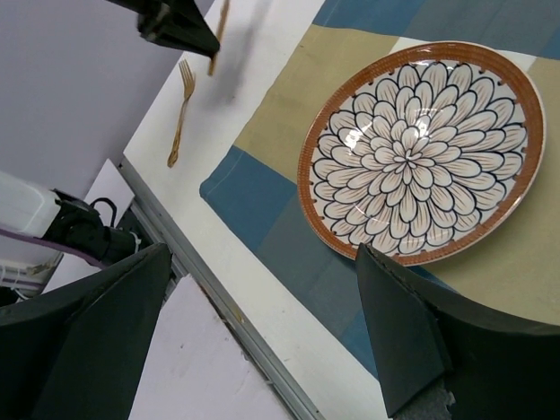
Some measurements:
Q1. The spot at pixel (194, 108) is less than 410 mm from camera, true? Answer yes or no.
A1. no

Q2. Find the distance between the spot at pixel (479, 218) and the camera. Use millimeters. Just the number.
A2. 254

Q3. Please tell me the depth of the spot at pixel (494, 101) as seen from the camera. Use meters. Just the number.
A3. 0.280

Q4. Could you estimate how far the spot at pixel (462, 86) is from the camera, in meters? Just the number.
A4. 0.304

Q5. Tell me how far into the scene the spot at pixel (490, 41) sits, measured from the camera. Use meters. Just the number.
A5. 0.316

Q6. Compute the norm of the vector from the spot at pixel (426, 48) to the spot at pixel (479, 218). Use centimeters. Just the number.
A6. 16.6

